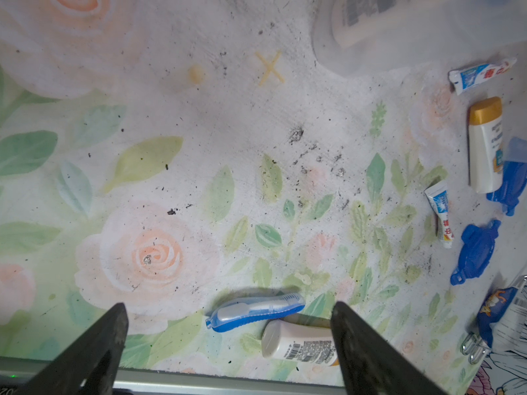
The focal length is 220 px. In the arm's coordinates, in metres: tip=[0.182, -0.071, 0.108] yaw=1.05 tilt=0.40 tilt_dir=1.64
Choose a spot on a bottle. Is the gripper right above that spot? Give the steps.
Bottle: at (486, 111)
Spot straight below the gripper: (192, 225)
Error right in the picture ≈ 0.372 m
Error up in the picture ≈ 0.093 m
Picture right, in the arm's axes = (cos(yaw), sin(yaw)) = (cos(1.05), sin(1.05)) = (0.498, 0.867)
Picture up, in the arm's axes = (-sin(yaw), cos(yaw)) = (-0.867, 0.498)
Move = error right · picture right + error up · picture up = 0.372 · (0.498, 0.867) + 0.093 · (-0.867, 0.498) = (0.105, 0.369) m
Goal = tip + move = (0.182, -0.071) + (0.105, 0.369) = (0.287, 0.298) m
Length of the move = √(0.105² + 0.369²) = 0.384 m
Lined up (within 0.02 m)? 0.384 ≥ 0.02, so no
